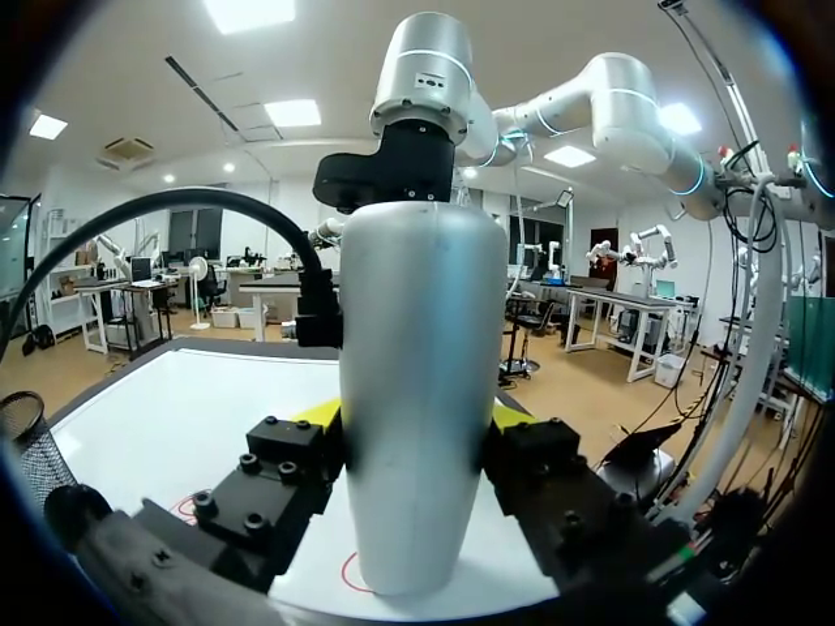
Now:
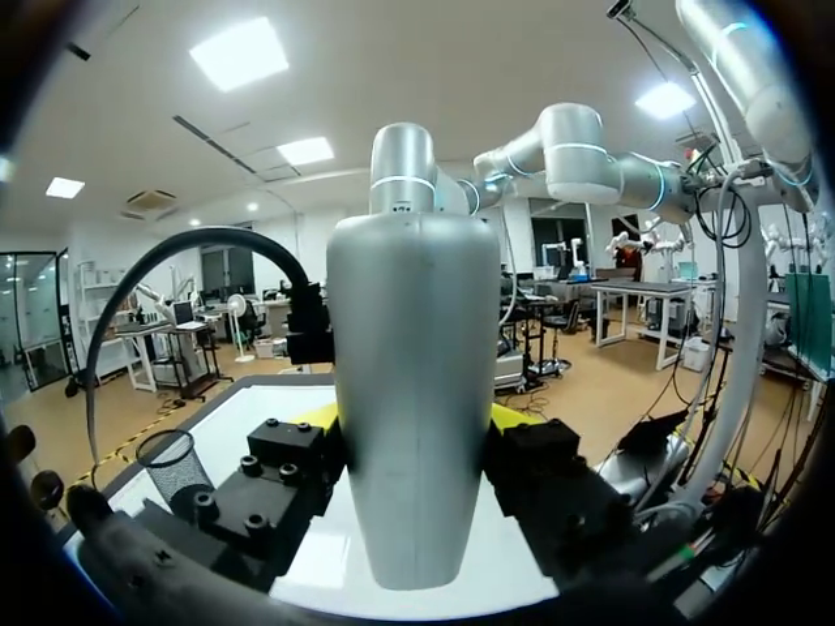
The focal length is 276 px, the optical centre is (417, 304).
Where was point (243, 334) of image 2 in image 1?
[202, 300]
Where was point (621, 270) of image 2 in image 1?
[595, 280]
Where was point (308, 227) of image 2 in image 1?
[283, 197]
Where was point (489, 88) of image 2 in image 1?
[496, 74]
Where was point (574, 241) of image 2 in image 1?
[552, 245]
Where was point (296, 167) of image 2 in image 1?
[280, 129]
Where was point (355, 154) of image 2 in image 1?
[343, 123]
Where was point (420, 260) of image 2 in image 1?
moved
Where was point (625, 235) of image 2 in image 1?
[607, 244]
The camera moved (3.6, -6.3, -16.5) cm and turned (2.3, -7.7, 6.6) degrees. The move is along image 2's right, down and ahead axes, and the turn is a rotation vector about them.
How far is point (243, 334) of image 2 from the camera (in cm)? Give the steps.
Same point in image 1: (202, 300)
Lens distortion: too large to triangulate
Depth by eye ≈ 402.8 cm
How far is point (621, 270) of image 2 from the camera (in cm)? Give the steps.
Same point in image 1: (595, 280)
Lens distortion: too large to triangulate
Depth by eye ≈ 428.0 cm
